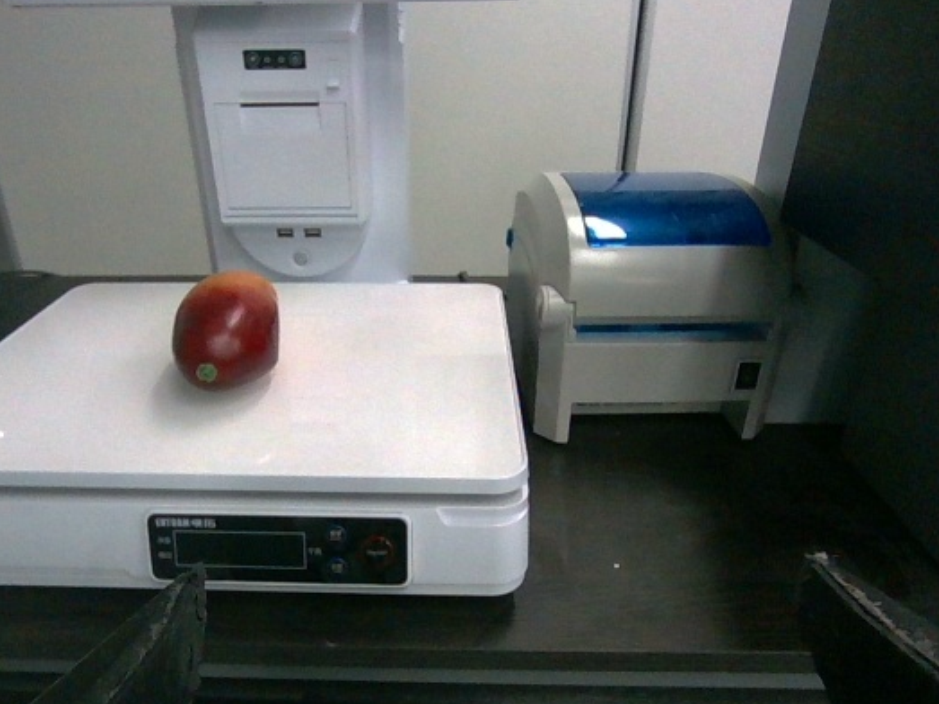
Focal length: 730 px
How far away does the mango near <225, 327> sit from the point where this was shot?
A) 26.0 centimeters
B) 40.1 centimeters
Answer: B) 40.1 centimeters
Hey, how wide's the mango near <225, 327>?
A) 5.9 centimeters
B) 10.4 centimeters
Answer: A) 5.9 centimeters
